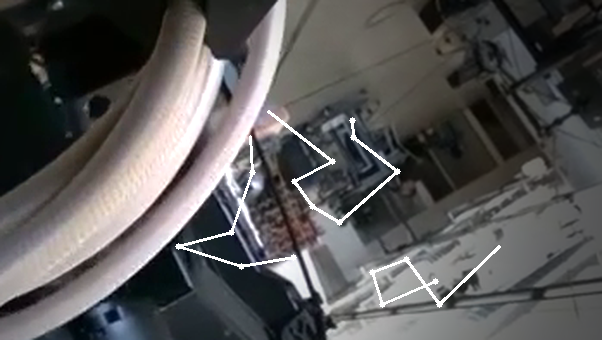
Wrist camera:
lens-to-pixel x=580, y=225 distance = 5.0m.
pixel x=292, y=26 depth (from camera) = 3.5m.
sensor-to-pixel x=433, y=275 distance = 5.4m.
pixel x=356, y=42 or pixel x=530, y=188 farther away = Pixel x=530, y=188.
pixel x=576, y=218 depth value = 5.0m.
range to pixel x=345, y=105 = 5.5m.
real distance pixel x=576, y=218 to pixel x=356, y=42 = 2.4m.
